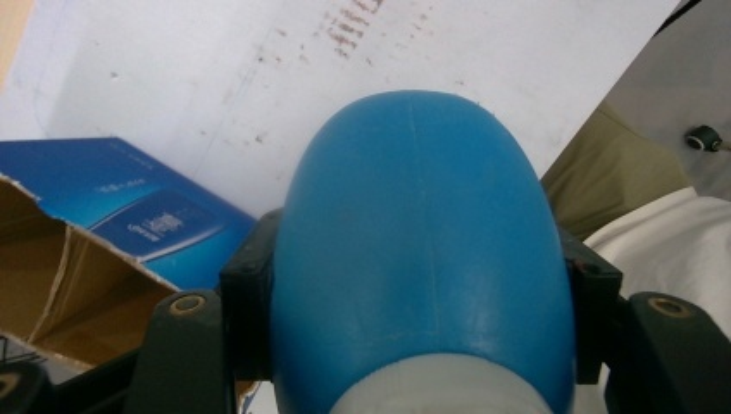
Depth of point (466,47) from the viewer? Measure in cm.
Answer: about 35.1 centimeters
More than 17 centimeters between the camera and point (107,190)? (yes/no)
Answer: yes
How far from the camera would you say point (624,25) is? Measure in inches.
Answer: about 13.5 inches
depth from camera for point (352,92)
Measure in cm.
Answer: about 36.5 centimeters
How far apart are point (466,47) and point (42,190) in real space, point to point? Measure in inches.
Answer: about 13.9 inches
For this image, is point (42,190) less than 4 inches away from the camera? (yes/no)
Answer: no
